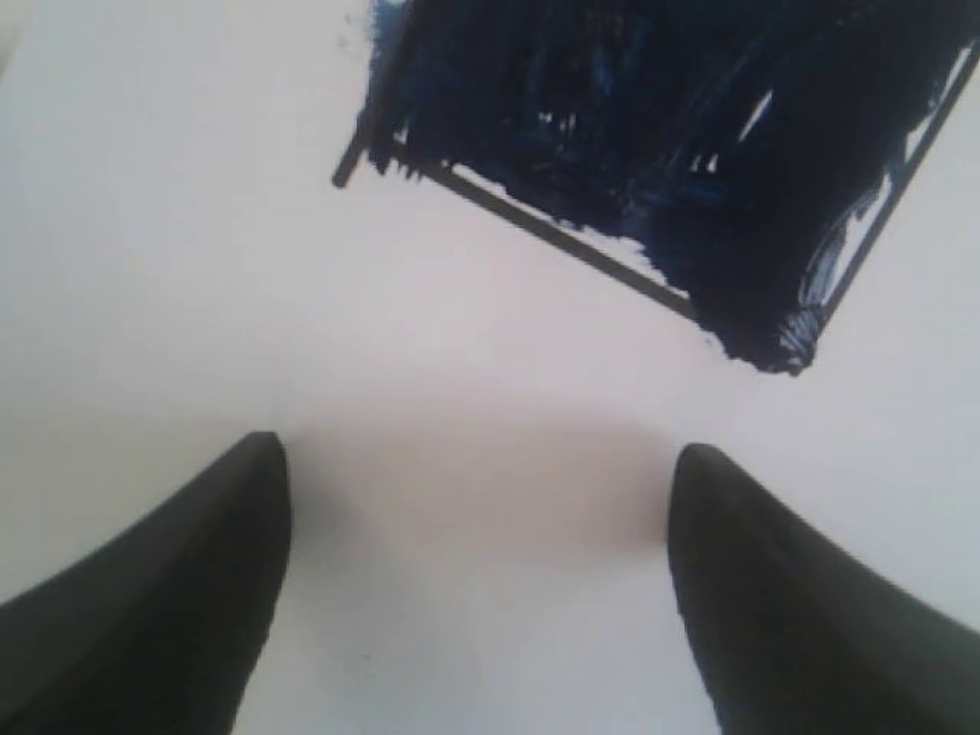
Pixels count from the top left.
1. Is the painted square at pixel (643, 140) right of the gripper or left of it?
right
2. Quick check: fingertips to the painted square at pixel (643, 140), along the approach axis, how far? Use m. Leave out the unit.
0.024
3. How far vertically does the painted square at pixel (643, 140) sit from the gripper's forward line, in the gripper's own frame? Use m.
0.059 up
